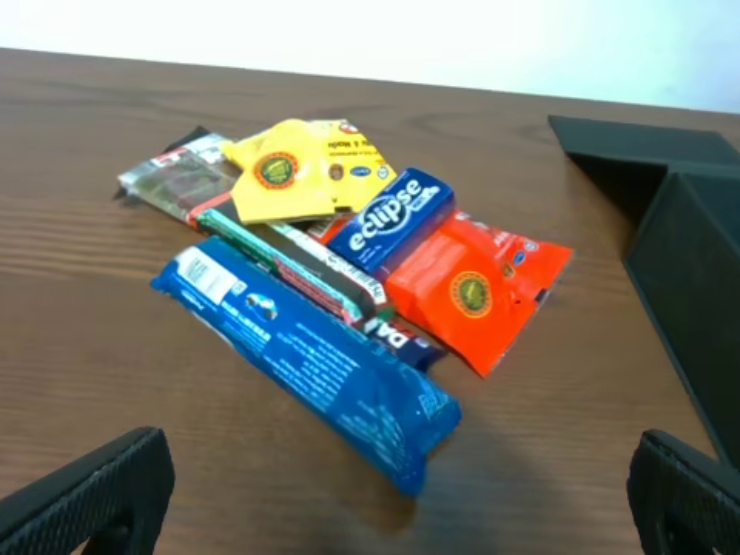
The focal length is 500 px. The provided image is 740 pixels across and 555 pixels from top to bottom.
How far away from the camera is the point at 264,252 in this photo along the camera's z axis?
291mm

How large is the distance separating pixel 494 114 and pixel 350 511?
1.453ft

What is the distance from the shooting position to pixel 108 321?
0.971 feet

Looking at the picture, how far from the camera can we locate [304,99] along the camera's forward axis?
0.530 m

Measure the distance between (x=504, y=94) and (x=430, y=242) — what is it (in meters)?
0.352

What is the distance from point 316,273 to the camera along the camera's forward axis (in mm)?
280

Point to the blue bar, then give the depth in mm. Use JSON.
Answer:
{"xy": [309, 363], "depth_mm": 238}

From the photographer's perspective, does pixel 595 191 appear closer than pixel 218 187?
No

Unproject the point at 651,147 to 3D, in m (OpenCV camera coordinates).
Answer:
(0.292, -0.135, 0.500)

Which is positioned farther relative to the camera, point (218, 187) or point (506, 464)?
point (218, 187)

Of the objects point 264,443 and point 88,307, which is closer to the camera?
point 264,443

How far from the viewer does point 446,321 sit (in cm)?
28.2

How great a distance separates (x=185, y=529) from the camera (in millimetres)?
216

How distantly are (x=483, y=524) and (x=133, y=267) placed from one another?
10.14 inches

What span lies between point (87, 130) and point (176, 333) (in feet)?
0.876

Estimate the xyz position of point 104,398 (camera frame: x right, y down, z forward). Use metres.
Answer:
(-0.134, 0.061, 0.260)

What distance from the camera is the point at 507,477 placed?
239 millimetres

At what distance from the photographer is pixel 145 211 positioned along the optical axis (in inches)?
14.67
